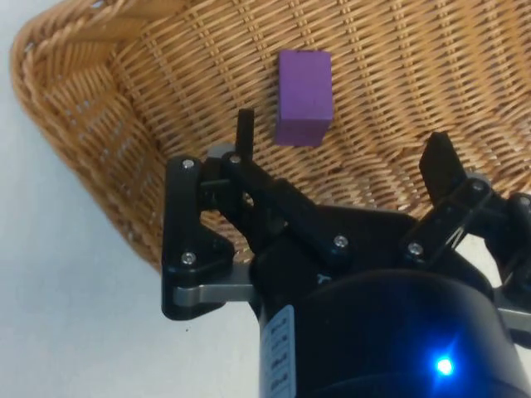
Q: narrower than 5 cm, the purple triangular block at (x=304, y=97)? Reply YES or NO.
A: YES
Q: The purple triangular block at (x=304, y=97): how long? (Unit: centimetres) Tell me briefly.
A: Around 5.9 cm, longest side.
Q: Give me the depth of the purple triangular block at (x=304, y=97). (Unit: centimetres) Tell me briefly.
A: Looks like 28.7 cm.
